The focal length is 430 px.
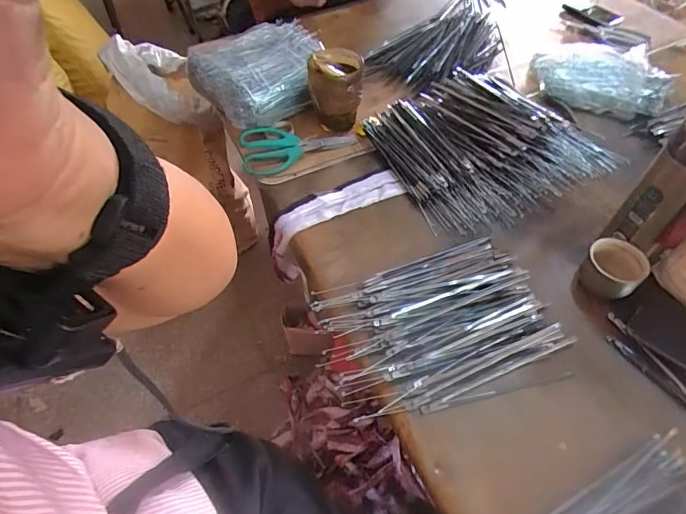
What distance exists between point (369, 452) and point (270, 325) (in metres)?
0.446

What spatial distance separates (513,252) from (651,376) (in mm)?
197

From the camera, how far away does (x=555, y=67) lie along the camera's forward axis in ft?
2.562

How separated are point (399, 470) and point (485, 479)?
48.6cm

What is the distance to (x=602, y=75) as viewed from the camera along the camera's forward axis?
744mm

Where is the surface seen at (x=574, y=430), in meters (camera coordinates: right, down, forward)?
(0.228, 0.172, 0.420)

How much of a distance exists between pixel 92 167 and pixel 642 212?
21.62 inches

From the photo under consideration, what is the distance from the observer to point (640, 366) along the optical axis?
0.461 meters

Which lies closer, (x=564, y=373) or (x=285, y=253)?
(x=564, y=373)

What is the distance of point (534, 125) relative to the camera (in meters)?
0.589

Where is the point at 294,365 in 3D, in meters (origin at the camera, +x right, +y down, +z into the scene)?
(-0.128, 0.284, 1.120)

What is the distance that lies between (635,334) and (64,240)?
0.551m

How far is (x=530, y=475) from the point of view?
1.302 feet

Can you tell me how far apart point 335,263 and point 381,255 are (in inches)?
2.39

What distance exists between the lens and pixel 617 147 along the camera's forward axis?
69.1 centimetres

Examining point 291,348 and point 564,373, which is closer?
point 564,373

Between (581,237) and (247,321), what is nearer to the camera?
(581,237)

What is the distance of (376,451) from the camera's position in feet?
2.862

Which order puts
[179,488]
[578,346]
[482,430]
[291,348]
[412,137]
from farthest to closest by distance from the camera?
[291,348] > [412,137] > [578,346] > [482,430] > [179,488]

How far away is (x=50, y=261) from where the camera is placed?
12.1cm

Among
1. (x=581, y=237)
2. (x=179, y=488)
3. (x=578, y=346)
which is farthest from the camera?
(x=581, y=237)

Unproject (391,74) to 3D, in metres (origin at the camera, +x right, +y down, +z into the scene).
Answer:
(0.093, -0.347, 0.810)

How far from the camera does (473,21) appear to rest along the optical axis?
0.835m
